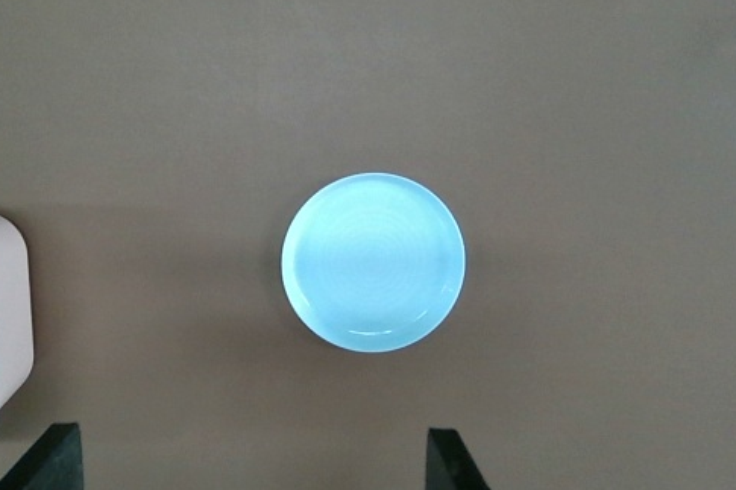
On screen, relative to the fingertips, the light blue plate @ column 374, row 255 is higher.
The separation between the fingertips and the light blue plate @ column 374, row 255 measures 17.6 inches.
